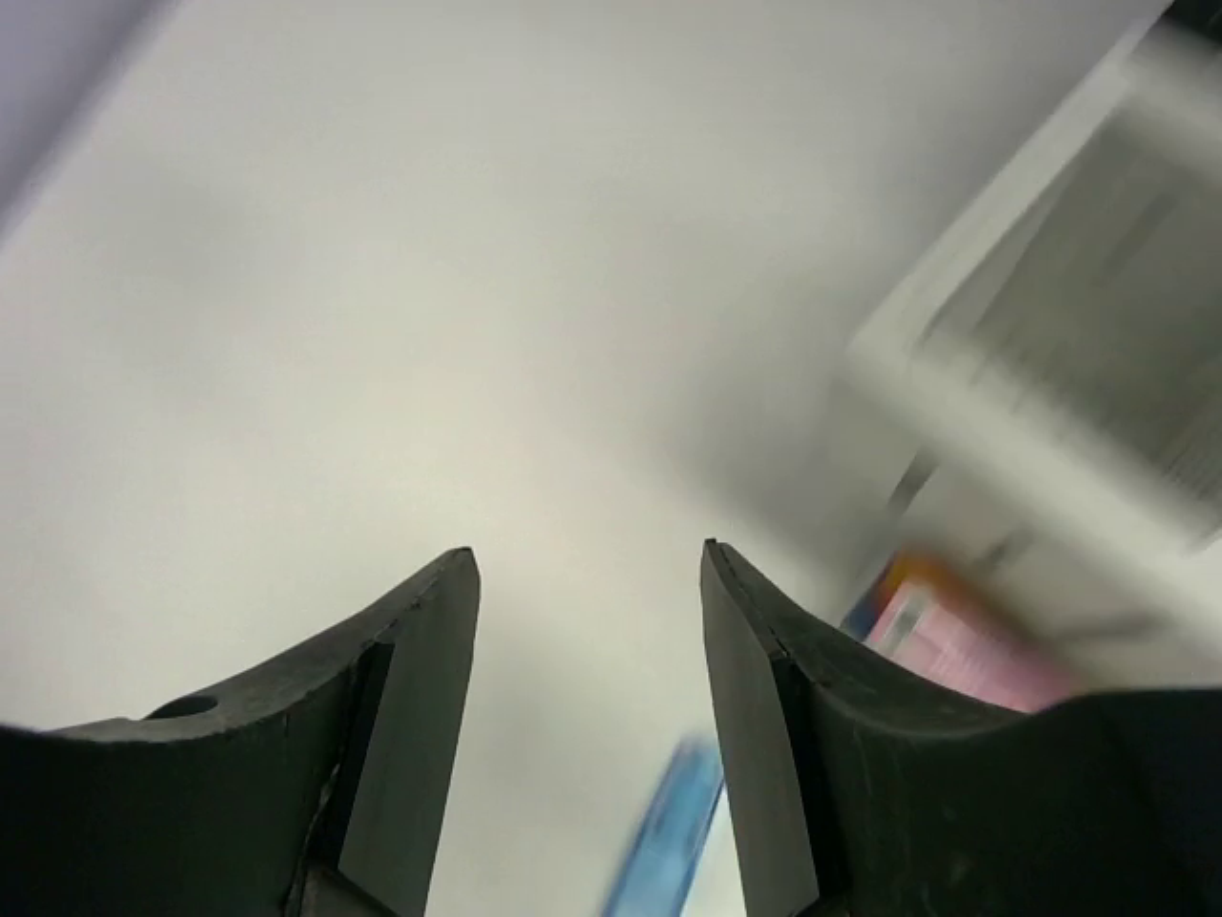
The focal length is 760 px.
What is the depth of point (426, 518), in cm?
34.3
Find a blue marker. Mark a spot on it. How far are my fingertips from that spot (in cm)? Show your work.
Where the fingertips would meet: pixel (588, 561), depth ≈ 14.9 cm
Blue marker: pixel (652, 887), depth ≈ 27.3 cm
Forward = object depth - fingertip depth = 27.3 - 14.9 = 12.4 cm
Right of the fingertips ≈ 1.9 cm
Down from the fingertips ≈ 13.5 cm
Total distance = √(forward² + right² + down²) = √(12.4² + 1.9² + 13.5²) = 18.4 cm
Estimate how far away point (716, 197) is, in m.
0.344
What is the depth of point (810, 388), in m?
0.313
